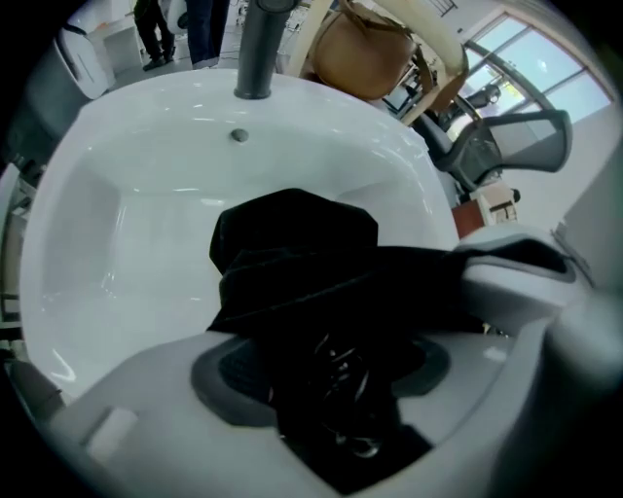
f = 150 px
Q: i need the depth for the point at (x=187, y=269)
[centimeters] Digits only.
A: 17.0
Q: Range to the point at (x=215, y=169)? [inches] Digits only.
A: 6.5
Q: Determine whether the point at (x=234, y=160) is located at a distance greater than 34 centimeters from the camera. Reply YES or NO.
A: NO
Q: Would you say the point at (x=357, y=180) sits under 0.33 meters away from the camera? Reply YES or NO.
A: YES
